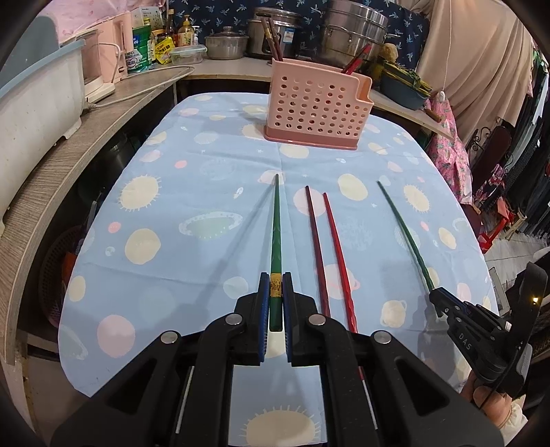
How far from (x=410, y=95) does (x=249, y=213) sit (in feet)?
2.717

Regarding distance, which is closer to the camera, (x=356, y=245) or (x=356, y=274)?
(x=356, y=274)

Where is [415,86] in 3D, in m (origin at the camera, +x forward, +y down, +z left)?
(0.550, -0.521, -0.534)

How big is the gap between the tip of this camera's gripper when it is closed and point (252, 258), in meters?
0.095

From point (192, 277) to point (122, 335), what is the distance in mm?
102

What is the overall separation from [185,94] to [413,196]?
0.795 m

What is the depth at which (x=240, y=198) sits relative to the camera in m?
0.269

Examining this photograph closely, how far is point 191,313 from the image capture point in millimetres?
177

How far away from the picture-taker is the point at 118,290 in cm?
17.3

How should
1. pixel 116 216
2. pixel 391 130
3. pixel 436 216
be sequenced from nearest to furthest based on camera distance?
pixel 116 216 < pixel 436 216 < pixel 391 130

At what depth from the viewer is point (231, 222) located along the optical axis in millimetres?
245

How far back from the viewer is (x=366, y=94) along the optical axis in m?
0.327

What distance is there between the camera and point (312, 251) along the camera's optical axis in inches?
9.29

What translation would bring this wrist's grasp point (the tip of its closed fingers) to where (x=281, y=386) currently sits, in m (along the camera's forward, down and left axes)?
(0.016, 0.111, -0.005)

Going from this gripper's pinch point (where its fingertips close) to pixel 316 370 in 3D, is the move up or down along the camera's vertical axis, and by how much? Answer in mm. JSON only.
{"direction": "down", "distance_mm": 102}

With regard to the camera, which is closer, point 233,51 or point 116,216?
point 116,216

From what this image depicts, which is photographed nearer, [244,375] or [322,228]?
[244,375]

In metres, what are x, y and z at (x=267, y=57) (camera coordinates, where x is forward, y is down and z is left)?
(0.705, -0.714, 0.034)

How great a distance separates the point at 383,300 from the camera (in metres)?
0.208

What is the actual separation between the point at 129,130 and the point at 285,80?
0.483 m

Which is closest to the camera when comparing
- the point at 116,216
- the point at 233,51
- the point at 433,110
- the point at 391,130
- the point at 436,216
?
the point at 116,216

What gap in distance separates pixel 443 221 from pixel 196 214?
1.350 ft

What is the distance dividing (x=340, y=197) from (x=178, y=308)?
0.825 feet

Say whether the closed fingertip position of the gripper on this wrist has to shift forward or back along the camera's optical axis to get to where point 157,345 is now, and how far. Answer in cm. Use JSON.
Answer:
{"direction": "back", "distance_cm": 7.6}

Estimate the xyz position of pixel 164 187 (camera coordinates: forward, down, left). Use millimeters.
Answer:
(264, -50, 156)

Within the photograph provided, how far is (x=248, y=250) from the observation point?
0.226 meters

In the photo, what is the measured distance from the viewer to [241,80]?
21.50 inches
